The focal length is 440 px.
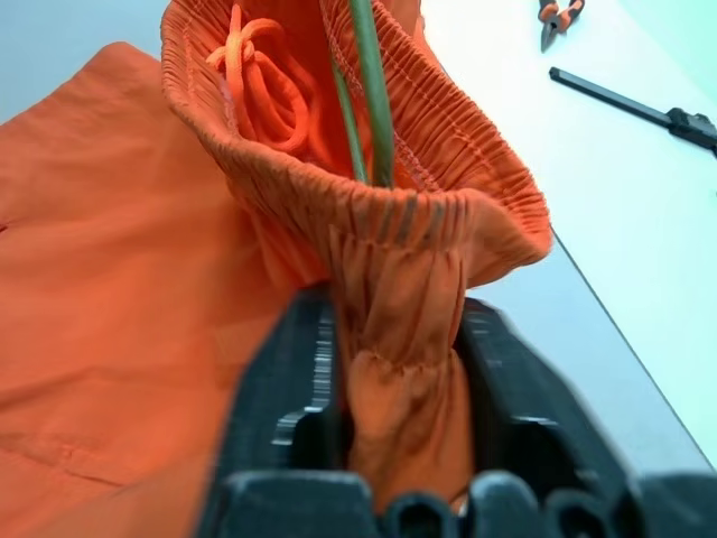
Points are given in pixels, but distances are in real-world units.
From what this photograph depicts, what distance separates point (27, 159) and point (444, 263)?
0.242 metres

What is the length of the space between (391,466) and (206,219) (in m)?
0.162

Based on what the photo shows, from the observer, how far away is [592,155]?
16.40 inches

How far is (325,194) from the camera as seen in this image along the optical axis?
65mm

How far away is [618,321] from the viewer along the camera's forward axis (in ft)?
1.057

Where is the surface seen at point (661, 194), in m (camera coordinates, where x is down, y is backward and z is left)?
(-0.071, -0.422, -0.299)

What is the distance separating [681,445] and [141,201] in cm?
36.2

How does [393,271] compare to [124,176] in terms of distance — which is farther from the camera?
[124,176]

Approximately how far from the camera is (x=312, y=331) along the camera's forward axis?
0.069 metres

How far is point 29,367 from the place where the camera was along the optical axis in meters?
0.170

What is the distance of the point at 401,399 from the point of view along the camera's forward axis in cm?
6.9

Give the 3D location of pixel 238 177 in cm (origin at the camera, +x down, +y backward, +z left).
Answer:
(-1.7, -8.3, 2.2)

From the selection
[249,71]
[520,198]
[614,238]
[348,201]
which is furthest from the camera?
[614,238]

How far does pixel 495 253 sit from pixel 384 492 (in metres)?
0.043

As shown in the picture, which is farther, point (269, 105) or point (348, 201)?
point (269, 105)

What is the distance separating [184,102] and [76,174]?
0.159m

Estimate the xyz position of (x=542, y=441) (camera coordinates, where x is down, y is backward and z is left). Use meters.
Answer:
(0.024, -0.061, -0.027)

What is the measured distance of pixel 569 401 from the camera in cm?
6.3

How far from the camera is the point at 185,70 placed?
11.8 cm

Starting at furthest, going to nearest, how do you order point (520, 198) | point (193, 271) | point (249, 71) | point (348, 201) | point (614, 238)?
point (614, 238) → point (193, 271) → point (249, 71) → point (520, 198) → point (348, 201)

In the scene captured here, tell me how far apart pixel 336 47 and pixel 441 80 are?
3.8 cm

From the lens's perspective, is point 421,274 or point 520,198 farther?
point 520,198

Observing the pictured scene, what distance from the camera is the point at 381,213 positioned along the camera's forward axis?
63 mm
